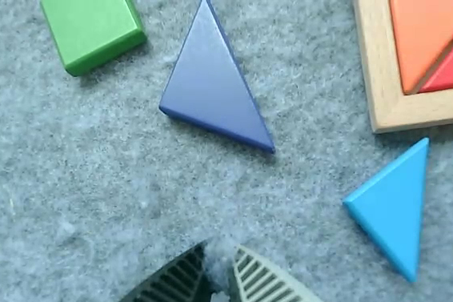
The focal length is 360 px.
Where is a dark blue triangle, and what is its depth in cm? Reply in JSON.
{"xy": [214, 84], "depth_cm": 13.1}
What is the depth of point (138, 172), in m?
0.142
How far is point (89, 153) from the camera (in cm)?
14.7
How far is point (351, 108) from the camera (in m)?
0.131
